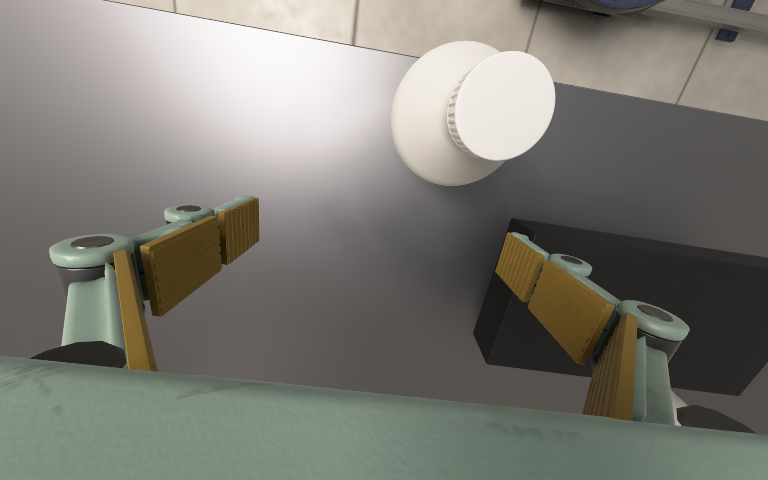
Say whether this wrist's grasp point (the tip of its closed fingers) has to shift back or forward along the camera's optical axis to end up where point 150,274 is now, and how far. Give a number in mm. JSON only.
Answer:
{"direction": "back", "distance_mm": 93}

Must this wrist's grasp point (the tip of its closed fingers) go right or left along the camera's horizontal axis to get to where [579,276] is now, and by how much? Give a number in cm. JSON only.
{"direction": "right", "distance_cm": 10.2}

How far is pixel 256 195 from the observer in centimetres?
37.5

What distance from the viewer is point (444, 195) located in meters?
0.374

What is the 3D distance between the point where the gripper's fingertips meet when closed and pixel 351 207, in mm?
190

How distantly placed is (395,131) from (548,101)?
11.5cm

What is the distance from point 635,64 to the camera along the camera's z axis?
97.0 cm

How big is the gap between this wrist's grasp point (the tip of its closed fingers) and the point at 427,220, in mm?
198

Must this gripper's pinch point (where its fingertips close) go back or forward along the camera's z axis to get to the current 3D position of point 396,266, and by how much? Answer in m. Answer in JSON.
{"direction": "forward", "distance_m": 0.212}

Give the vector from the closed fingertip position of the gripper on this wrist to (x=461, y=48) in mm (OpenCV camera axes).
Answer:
(55, -132, -7)

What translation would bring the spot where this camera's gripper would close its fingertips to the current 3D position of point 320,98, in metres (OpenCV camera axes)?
(-0.076, -0.168, 0.132)

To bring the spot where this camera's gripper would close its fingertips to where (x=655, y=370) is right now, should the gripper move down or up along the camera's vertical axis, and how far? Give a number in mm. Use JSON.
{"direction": "down", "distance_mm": 46}

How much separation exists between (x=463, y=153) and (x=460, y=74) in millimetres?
48

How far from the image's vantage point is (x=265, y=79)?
1.067 ft

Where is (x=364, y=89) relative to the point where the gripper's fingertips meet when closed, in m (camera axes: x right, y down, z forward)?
(-0.023, -0.177, 0.128)

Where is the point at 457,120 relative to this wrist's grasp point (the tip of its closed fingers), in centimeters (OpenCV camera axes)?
(3.8, -5.7, -6.2)

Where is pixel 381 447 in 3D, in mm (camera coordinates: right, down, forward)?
(0, 19, 26)

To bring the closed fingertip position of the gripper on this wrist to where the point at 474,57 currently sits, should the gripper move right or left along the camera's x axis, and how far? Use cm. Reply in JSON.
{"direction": "right", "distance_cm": 6.1}

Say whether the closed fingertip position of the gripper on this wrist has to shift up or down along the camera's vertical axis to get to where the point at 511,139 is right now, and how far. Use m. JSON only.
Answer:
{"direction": "up", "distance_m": 0.049}

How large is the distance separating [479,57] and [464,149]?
0.256ft
